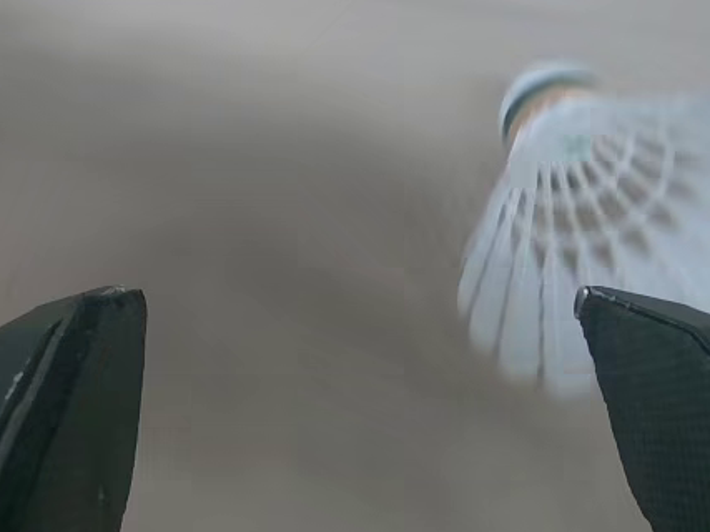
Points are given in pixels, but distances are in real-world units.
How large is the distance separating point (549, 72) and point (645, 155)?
0.034 m

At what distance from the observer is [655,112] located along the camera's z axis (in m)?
0.179

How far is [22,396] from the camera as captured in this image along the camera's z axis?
6.1 centimetres

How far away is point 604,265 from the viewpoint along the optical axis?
0.511 ft

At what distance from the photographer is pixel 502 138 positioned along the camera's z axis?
180mm

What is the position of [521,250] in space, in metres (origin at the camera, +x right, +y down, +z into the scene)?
(0.039, -0.004, 0.160)

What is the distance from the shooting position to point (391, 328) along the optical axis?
147 mm

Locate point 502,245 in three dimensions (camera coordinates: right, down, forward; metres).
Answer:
(0.035, -0.005, 0.161)

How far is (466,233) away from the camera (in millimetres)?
164

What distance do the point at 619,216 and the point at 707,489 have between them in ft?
0.323

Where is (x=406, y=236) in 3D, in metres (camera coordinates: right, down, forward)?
(0.012, -0.007, 0.164)

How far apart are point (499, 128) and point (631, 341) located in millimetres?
103

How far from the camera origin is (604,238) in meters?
0.160

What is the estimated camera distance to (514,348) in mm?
143

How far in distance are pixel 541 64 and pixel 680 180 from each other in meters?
0.054

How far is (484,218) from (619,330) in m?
0.075

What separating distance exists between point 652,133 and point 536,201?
38 mm

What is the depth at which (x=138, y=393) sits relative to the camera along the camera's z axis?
92 millimetres
